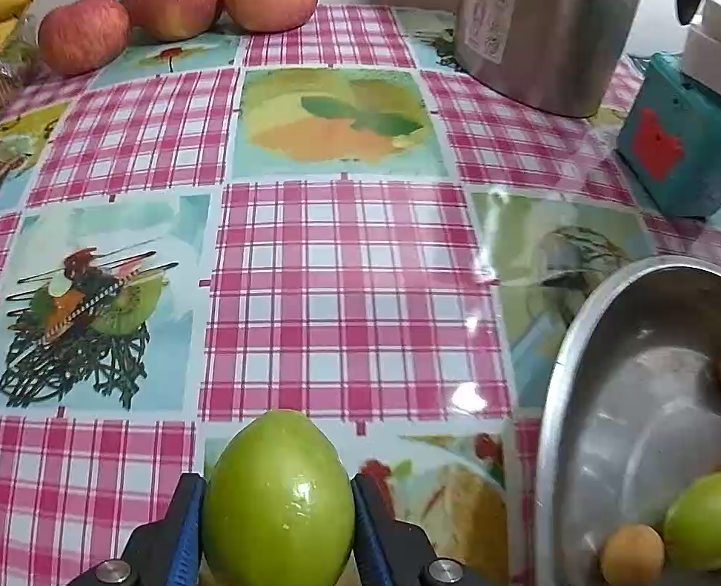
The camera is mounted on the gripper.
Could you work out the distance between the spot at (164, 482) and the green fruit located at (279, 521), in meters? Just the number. 0.086
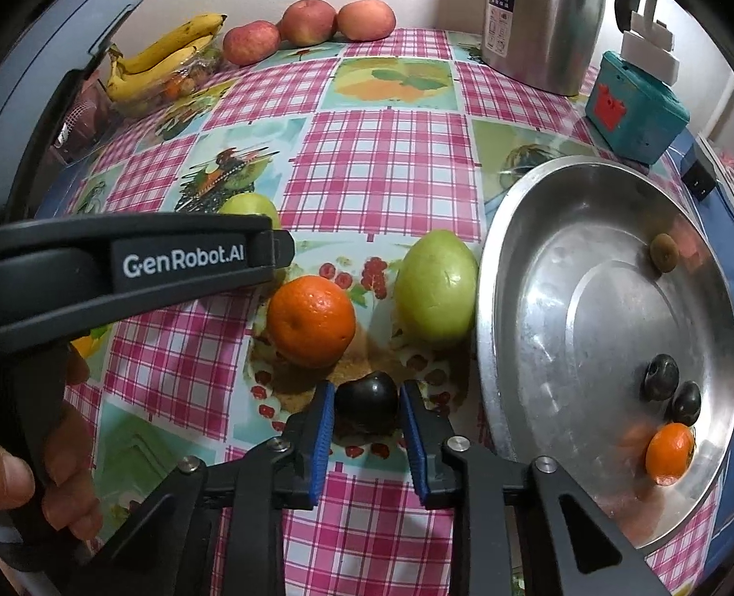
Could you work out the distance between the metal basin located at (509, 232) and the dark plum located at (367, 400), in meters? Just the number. 0.097
